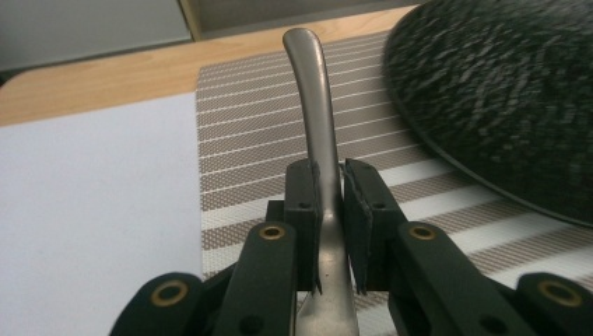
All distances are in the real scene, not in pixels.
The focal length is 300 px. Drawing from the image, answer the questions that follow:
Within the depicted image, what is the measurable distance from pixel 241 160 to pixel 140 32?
3.980ft

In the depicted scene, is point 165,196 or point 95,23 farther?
point 95,23

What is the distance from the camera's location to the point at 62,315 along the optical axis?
13.6 centimetres

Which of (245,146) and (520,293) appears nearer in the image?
(520,293)

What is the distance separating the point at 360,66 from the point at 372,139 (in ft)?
0.23

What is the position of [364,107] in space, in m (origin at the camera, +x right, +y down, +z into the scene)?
(0.045, -0.040, 0.202)

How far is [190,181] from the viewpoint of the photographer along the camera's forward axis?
0.573ft

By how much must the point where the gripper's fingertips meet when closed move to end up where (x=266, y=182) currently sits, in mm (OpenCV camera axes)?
(-27, 1, 58)

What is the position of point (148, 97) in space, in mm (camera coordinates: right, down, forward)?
(-122, -58, 248)

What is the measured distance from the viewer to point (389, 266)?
7.3cm

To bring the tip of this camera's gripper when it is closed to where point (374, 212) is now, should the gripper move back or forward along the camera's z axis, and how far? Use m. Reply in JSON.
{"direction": "back", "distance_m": 0.043}

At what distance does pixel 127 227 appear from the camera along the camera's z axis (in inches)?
6.30

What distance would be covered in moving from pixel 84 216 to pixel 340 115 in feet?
0.53

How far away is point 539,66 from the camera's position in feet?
0.67

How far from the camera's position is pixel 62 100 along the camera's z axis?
25.0 cm

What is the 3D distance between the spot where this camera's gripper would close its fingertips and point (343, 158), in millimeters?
69

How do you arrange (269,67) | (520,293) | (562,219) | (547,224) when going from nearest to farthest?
(520,293) → (562,219) → (547,224) → (269,67)

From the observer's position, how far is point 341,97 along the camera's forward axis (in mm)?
209

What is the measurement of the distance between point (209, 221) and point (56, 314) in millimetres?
77

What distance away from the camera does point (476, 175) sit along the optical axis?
14.2 cm

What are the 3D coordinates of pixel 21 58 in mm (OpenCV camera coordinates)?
(-1004, -398, 1097)

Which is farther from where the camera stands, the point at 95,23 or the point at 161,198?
the point at 95,23

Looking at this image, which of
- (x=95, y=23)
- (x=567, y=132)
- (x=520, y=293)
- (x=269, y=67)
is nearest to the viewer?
(x=520, y=293)

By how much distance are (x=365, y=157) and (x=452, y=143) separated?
0.05m

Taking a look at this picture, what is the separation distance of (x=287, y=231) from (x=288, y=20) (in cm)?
145.4

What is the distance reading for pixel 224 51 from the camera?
279mm

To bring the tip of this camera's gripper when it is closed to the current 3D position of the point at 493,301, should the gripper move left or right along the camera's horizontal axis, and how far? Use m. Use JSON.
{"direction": "right", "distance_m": 0.022}
